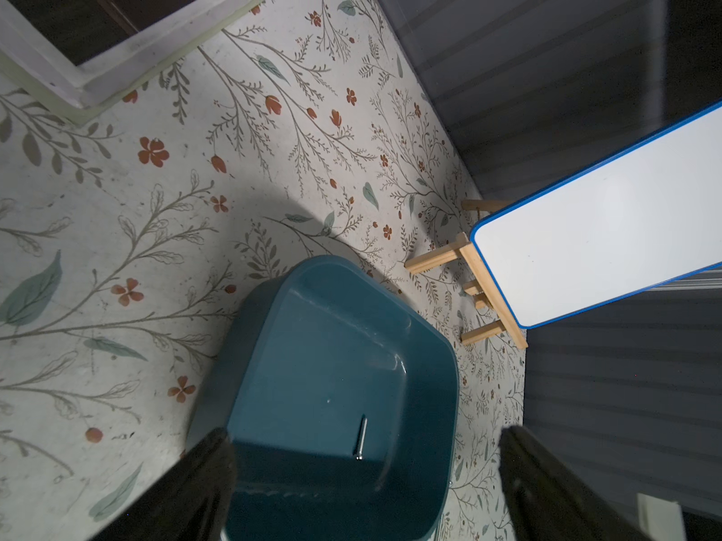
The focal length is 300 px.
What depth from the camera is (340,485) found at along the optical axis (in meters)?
0.259

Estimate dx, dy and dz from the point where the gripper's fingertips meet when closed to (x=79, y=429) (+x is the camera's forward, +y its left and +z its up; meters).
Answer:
(0.054, 0.139, -0.023)

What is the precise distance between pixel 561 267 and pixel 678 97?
0.948 feet

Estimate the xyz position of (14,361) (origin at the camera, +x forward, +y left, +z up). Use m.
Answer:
(0.136, 0.154, -0.038)

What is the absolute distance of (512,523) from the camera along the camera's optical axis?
0.087 m

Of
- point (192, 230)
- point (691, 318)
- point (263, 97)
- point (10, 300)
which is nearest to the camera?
point (10, 300)

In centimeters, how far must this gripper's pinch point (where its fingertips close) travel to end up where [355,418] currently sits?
20.0

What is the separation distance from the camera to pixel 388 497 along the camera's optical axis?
284 millimetres

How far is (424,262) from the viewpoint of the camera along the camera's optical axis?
1.193ft

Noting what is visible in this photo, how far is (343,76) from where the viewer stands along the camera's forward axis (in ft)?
1.034

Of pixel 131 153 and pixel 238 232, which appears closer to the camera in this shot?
pixel 131 153

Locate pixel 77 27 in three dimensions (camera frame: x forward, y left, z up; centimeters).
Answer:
(12.8, 11.8, 9.5)

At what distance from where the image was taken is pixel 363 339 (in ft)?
0.958

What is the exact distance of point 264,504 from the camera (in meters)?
0.201

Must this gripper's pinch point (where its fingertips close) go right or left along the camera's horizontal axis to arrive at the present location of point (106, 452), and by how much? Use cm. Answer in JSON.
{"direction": "left", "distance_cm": 13.1}

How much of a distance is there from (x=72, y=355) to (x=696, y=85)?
2.204ft

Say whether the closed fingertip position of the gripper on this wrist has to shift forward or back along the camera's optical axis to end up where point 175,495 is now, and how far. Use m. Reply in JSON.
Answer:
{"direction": "back", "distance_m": 0.027}

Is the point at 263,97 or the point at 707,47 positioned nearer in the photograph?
the point at 263,97

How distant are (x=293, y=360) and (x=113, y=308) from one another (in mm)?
117

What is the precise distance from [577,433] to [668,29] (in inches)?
26.69

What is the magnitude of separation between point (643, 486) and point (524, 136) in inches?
25.40

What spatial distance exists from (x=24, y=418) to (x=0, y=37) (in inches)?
6.10

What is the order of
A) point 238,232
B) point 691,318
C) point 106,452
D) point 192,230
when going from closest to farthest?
point 106,452, point 192,230, point 238,232, point 691,318

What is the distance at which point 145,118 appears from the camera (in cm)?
18.0

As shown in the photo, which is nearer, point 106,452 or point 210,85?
point 106,452

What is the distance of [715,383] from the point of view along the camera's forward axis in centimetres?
56.8

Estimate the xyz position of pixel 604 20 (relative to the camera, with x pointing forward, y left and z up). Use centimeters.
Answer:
(36.0, -29.0, 27.9)
